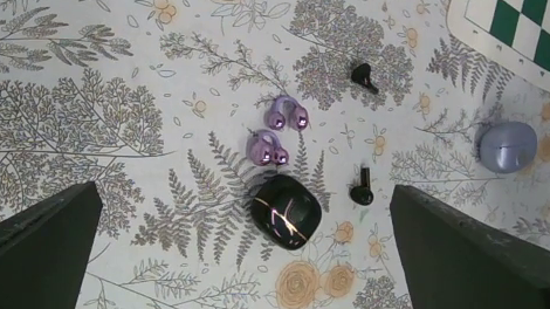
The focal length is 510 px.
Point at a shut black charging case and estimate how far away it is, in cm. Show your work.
Position in the image: (288, 212)
Edge pixels: (259, 189), (313, 233)
Span in the image = sqrt((313 - 259)^2 + (233 - 189)^2) = 70 px
Real span ≈ 5.1 cm
Depth = focal length * real span / span in the image = 510 * 5.1 / 70 = 37.2 cm
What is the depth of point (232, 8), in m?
0.346
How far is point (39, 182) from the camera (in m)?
0.294
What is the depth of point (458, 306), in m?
0.102
